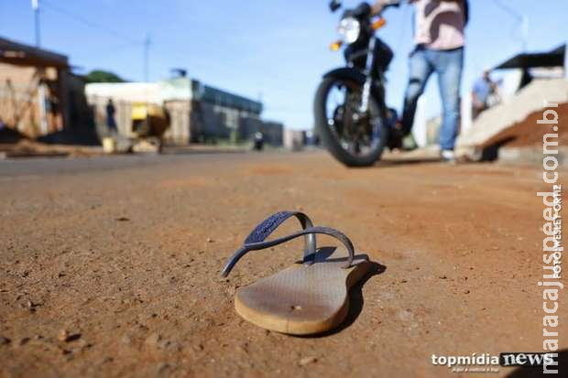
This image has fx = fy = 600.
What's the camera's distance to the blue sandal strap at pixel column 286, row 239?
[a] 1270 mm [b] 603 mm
b
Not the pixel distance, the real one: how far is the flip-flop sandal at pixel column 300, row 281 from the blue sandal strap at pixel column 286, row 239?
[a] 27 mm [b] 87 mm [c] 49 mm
c
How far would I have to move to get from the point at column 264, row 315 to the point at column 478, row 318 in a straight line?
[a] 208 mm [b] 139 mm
a
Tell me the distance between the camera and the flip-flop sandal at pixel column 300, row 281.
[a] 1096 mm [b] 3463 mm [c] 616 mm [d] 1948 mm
c
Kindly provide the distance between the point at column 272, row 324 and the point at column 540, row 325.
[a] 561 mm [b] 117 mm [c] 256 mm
c
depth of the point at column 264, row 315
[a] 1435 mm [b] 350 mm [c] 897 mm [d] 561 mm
d
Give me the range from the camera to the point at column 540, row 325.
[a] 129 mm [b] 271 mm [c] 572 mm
c
